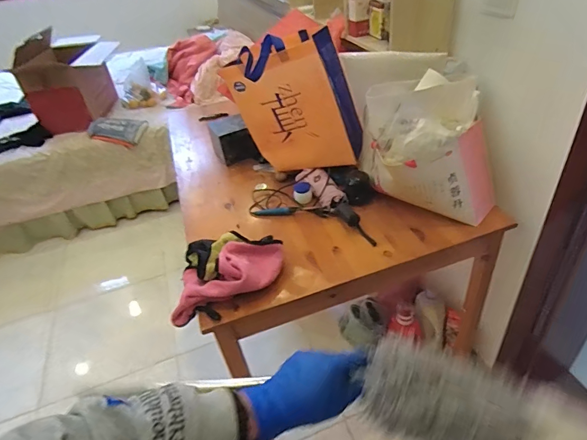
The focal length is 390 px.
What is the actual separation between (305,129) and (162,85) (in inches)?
73.75

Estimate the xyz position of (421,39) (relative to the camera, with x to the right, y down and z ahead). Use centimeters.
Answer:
(31.3, -44.2, 94.7)

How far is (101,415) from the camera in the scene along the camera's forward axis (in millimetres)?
327

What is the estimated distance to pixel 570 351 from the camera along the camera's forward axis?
1.16 metres

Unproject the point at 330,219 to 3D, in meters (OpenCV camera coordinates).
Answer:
(0.093, -0.001, 0.977)

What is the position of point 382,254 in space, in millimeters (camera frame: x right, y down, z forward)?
(200, 76, 865)

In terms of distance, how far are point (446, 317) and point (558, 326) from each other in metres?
0.37

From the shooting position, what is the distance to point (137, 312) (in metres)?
2.00

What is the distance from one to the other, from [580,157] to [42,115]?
228.3cm

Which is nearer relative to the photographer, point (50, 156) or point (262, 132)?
point (262, 132)

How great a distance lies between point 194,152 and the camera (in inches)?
52.21

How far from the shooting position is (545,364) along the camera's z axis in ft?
3.83

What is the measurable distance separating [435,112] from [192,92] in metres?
1.78

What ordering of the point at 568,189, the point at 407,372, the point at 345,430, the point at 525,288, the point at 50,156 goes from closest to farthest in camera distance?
the point at 407,372, the point at 568,189, the point at 525,288, the point at 345,430, the point at 50,156

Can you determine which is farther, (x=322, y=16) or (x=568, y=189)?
(x=322, y=16)

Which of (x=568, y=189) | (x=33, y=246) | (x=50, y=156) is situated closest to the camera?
(x=568, y=189)

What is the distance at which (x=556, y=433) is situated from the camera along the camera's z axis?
13.57 inches

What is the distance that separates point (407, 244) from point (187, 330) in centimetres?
120.9

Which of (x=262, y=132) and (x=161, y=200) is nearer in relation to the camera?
(x=262, y=132)

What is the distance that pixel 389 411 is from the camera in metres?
0.38

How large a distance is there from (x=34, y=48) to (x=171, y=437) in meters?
2.43

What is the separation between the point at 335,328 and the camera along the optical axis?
1.54m

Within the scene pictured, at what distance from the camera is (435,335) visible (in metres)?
1.35
